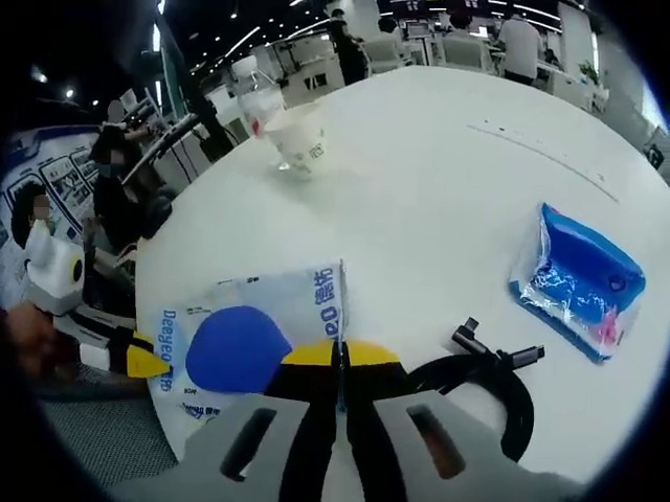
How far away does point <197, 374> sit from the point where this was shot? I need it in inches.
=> 5.5 in
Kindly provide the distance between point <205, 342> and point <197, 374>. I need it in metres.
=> 0.032 m
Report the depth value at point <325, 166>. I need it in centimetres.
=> 26.4 cm
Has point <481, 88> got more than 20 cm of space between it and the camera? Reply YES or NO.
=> YES
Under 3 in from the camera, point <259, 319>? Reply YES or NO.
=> NO
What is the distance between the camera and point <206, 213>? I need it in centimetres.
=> 30.6 cm
